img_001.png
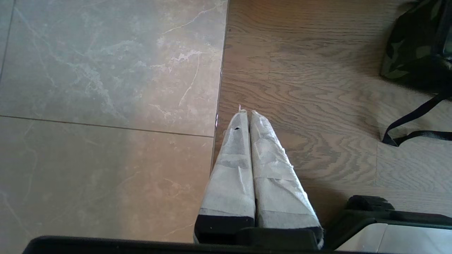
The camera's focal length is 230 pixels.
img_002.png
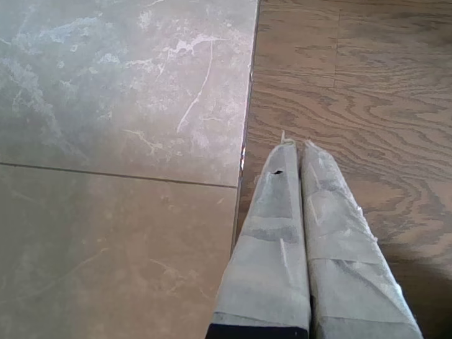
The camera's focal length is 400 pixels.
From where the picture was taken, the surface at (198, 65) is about 62.4 cm away.
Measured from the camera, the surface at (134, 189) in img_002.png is 60.5 cm away.
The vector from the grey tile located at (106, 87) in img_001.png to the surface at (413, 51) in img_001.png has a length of 75.3 cm.
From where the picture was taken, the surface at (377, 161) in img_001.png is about 59.2 cm away.
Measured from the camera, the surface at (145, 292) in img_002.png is 58.2 cm away.
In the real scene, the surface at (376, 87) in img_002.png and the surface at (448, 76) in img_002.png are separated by 11.4 cm, point to point.
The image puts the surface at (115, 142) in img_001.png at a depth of 58.7 cm.
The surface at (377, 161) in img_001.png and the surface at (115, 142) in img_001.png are 68.7 cm apart.
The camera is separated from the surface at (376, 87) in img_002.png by 59.6 cm.
